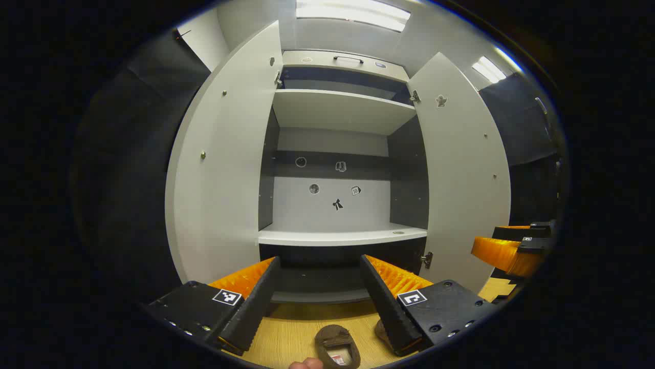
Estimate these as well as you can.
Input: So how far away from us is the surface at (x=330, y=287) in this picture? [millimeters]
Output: 403
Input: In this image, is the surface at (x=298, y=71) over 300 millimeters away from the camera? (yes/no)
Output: yes
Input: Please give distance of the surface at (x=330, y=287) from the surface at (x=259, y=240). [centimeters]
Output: 26.9
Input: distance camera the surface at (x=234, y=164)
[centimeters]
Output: 21.6
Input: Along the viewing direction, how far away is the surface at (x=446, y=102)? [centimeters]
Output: 29.2
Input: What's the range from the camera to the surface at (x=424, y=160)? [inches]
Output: 16.7
